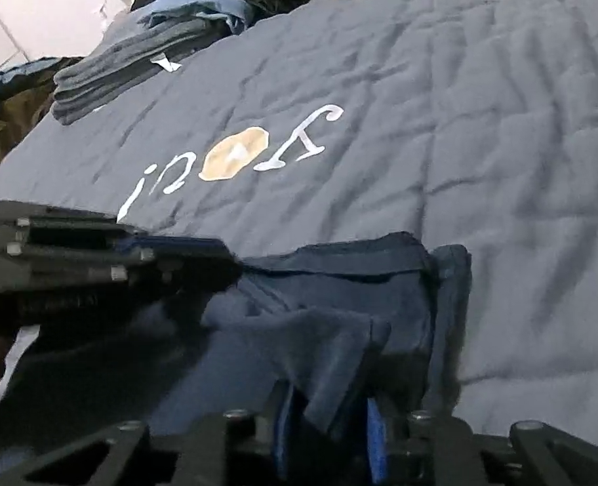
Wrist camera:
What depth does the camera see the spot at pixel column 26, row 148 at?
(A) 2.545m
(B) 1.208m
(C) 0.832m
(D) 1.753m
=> C
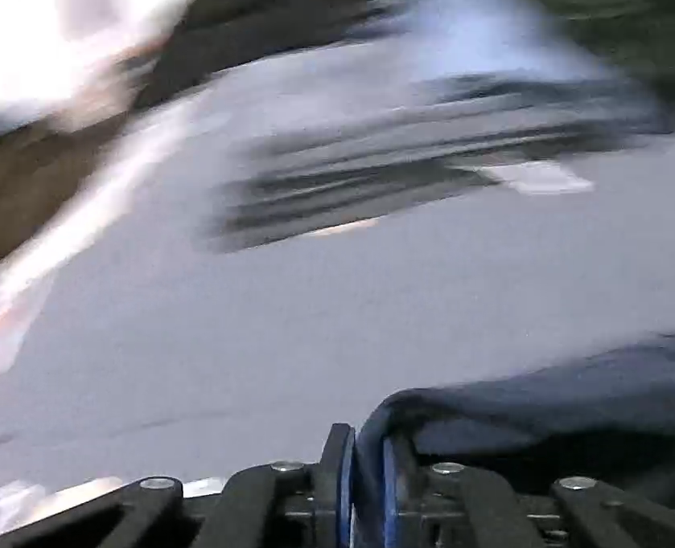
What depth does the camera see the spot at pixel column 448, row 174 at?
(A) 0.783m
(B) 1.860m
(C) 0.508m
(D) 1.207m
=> C
